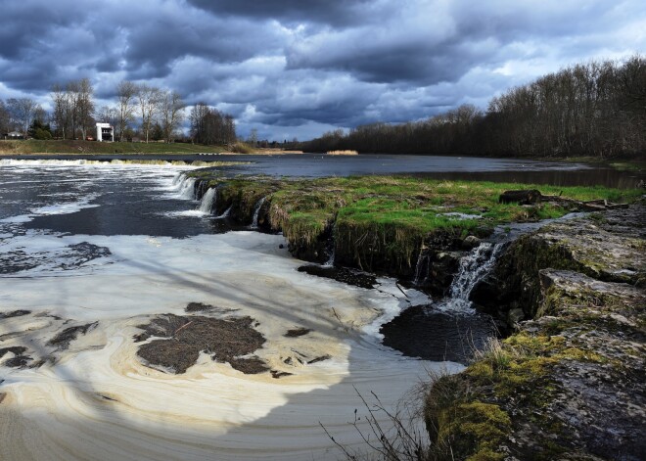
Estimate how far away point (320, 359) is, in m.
6.844
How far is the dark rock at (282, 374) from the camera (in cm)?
627.0
